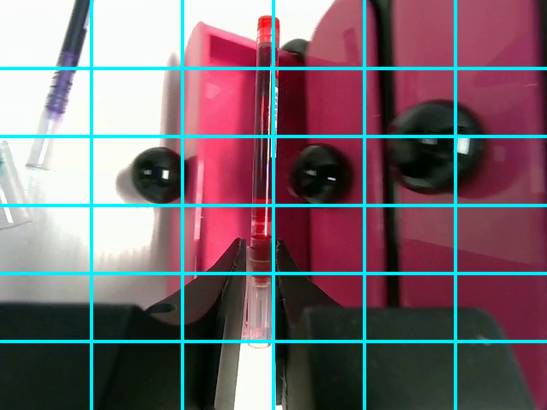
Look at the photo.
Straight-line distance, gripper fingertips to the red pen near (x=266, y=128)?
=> 5.2 centimetres in a straight line.
